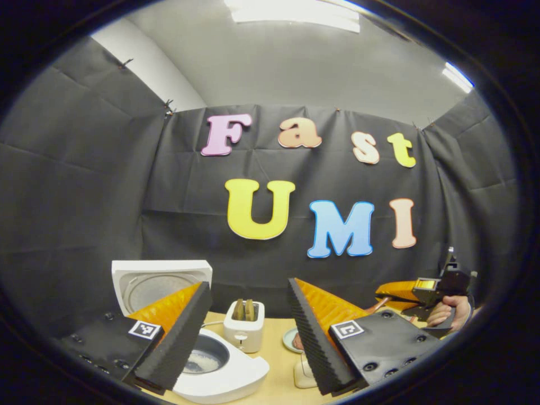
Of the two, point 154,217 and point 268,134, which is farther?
point 268,134

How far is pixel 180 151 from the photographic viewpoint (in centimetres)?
98.1

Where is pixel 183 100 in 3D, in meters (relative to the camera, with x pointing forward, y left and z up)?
(1.760, 1.057, 1.515)

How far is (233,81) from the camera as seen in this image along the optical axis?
1.880m

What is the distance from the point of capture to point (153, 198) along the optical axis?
88.7 centimetres

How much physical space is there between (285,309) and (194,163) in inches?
41.73

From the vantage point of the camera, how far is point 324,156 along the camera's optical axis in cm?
94.6

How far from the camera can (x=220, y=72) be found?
1714 mm

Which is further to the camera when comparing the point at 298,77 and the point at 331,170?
the point at 298,77

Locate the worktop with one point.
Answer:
(275, 388)

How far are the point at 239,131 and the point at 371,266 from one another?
1164 mm

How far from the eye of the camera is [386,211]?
2.802 feet

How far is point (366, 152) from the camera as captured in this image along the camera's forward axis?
0.930 meters

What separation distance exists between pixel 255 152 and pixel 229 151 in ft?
0.509

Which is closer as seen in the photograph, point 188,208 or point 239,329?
point 239,329

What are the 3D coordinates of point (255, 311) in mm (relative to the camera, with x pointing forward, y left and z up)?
(574, 44, -481)

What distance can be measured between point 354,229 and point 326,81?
2.103m

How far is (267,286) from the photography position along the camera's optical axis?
81.8 cm
